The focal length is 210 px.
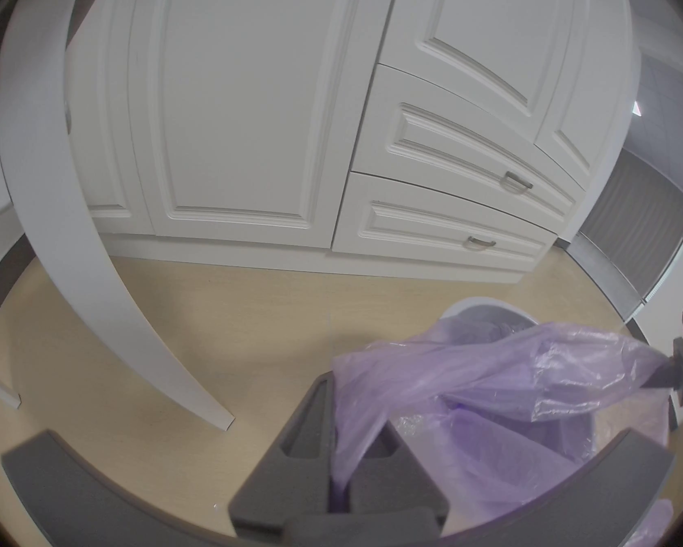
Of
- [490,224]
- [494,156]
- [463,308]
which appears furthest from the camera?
[490,224]

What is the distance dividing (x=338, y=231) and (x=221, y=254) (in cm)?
27.2

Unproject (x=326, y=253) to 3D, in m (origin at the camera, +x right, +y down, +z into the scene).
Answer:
(-0.035, -0.045, 0.485)

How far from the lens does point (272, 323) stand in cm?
39.8

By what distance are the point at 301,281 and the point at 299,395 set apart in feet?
0.846

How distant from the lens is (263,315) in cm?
40.6

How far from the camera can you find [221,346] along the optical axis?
13.21 inches

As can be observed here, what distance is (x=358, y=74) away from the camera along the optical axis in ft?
0.785

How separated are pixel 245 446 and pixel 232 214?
1.305 ft

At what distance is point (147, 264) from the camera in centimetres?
40.7

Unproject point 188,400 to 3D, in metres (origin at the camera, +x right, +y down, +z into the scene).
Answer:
(-0.134, 0.113, 0.142)

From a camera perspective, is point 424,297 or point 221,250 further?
point 424,297

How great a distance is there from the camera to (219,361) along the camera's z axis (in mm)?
315

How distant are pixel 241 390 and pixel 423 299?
18.33 inches

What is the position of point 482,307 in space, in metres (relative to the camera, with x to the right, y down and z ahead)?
(0.151, 0.037, 0.200)

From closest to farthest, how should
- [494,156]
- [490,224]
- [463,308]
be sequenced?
[463,308] < [494,156] < [490,224]

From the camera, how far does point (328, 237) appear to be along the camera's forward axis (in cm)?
44.6

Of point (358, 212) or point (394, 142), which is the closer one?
point (394, 142)

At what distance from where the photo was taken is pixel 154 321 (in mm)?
323

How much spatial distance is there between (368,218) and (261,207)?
0.214m

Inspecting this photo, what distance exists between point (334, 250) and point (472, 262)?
16.32 inches

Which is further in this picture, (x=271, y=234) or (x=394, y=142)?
(x=271, y=234)

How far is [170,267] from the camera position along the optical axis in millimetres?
422
